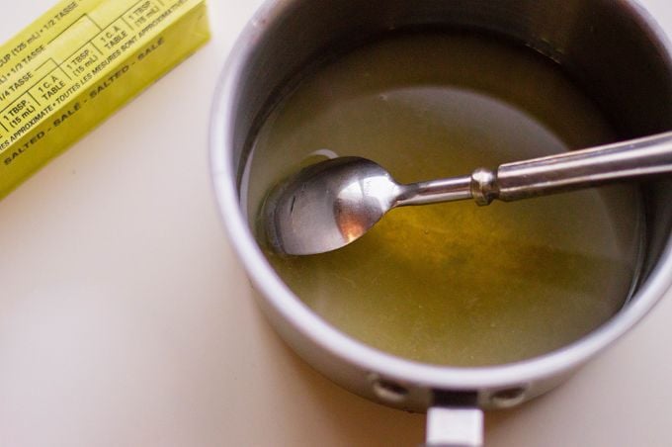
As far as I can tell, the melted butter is 43 centimetres from the camera.
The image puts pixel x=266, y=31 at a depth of 38 centimetres.
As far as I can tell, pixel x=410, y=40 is 46 centimetres from the camera.
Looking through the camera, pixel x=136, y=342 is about 42 centimetres away.
